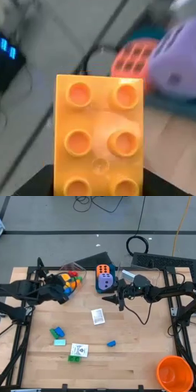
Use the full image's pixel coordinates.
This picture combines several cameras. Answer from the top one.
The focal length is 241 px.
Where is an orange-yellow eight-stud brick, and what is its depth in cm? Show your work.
Location: (99, 143)
Edges: (53, 167), (143, 167)
Apparent size = 143 - 53 = 90 px
Physical size ~ 3.2 cm
Distance from the camera = focal length * physical size / apparent size = 241 * 3.2 / 90 = 8.6 cm
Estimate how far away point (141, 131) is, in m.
0.09
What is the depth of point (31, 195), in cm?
7.5
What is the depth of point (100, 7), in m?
2.20
